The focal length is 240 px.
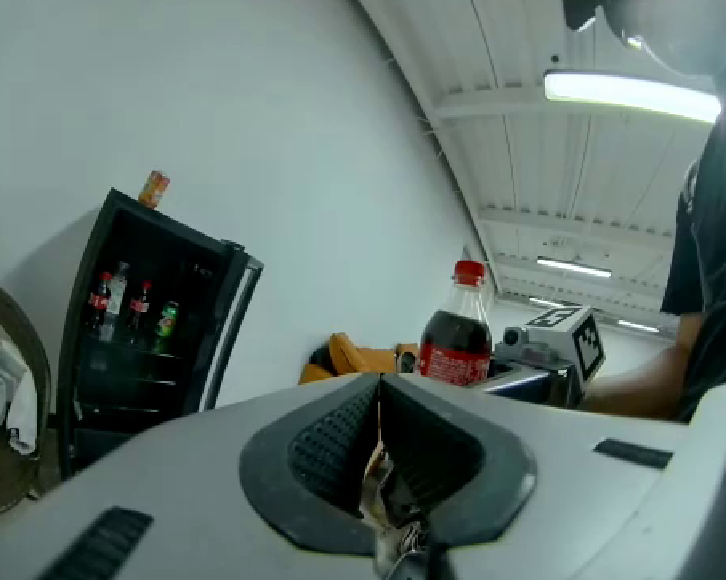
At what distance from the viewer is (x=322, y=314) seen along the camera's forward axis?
152.6cm

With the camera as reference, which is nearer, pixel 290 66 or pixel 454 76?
pixel 290 66

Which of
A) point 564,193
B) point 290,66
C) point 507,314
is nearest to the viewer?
point 290,66

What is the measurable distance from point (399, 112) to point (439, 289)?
6.821 ft

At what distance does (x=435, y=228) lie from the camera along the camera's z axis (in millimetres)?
2495

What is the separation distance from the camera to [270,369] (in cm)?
130.1

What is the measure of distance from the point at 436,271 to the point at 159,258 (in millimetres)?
2611

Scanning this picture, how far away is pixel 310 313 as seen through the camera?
1.44m

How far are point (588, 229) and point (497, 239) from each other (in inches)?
62.30

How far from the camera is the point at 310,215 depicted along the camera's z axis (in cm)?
126.7

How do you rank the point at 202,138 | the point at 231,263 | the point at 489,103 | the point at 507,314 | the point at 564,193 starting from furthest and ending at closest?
the point at 507,314 > the point at 564,193 > the point at 489,103 > the point at 202,138 > the point at 231,263

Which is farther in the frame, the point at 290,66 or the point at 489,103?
the point at 489,103

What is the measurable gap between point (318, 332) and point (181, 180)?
1114 mm

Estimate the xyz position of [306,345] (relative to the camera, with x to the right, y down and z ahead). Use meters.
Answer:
(-0.345, 0.345, 1.481)

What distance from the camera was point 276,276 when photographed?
1.21m

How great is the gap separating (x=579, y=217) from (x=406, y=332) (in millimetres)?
2622

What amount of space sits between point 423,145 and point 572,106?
1.28 m

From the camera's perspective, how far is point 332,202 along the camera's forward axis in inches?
53.62

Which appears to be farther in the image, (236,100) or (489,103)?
(489,103)

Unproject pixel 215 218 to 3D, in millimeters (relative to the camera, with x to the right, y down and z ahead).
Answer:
(-626, -288, 906)

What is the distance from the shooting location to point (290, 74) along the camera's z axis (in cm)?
91.2

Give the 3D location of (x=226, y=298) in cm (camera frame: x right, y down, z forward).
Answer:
(-38.3, 3.1, 63.8)

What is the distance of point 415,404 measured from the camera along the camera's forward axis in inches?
3.40
